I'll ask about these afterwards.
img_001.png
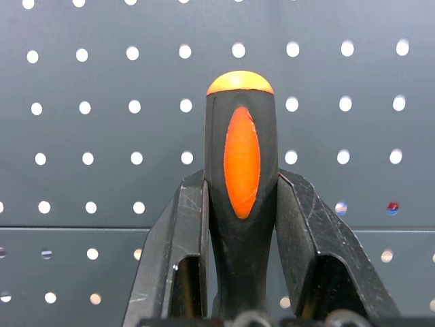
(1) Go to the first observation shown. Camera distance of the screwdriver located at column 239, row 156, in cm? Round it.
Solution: 8 cm
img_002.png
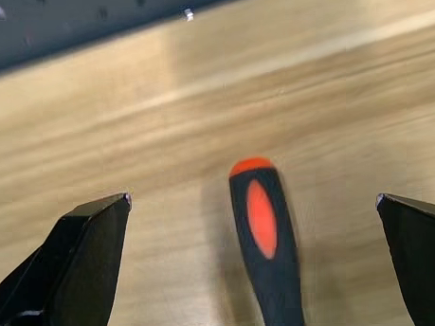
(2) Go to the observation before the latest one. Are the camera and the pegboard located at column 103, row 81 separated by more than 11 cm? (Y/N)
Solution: Y
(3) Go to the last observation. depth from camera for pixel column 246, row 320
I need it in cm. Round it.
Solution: 16 cm
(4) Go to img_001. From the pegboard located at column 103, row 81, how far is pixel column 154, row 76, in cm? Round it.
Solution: 3 cm
